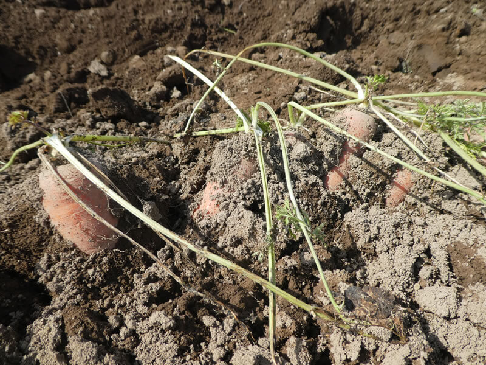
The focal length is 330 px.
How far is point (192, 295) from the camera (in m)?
0.25
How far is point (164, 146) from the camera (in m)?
0.35
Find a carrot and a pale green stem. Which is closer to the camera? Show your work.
Carrot: pixel (75, 212), depth ≈ 26.6 cm
Pale green stem: pixel (177, 237), depth ≈ 22.4 cm
Comparison: 22.4 < 26.6
Closer: pale green stem
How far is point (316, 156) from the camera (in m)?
0.30
